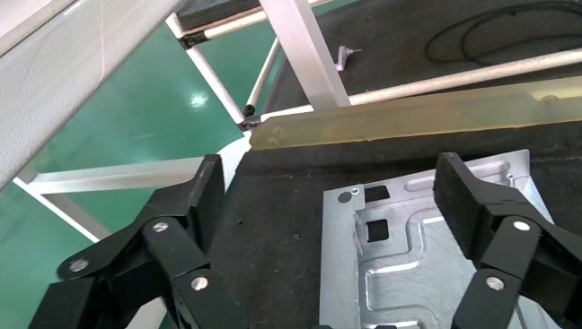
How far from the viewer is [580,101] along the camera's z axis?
9.29 inches

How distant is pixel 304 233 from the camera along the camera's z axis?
10.13 inches

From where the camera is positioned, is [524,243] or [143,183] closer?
[524,243]

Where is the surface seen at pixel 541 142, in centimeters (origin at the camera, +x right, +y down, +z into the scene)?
(15.1, -1.3, 22.8)

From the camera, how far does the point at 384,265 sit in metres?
0.218

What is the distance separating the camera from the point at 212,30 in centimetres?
76.3

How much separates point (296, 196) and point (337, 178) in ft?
0.103

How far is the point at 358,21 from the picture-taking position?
122.8 cm

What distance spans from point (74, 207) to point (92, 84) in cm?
76.2

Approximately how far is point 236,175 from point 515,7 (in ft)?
3.160

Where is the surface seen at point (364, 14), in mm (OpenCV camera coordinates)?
(237, -485, 1238)

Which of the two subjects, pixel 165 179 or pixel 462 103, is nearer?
pixel 462 103

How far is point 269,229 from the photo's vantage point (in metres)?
0.271

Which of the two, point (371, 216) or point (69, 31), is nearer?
point (69, 31)

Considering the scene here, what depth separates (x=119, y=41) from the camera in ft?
0.553

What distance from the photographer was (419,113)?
284 mm

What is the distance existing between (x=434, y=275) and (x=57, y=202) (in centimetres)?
78.7
